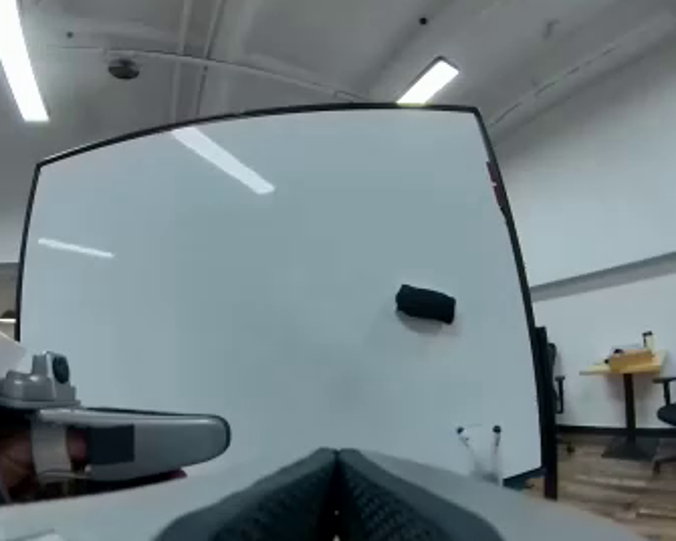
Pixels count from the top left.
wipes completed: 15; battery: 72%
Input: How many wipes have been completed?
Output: 15 wipes have been completed.
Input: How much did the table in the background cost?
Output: can't tell from the photo
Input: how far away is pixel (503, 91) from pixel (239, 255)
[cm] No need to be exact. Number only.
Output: 326
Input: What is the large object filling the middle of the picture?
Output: a whiteboard
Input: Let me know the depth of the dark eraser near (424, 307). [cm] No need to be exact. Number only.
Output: 56
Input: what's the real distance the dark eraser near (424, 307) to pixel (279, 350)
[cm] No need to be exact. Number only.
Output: 29
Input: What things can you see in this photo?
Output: whiteboard, dark eraser, gripper fingers, ceiling lights, table, chairs
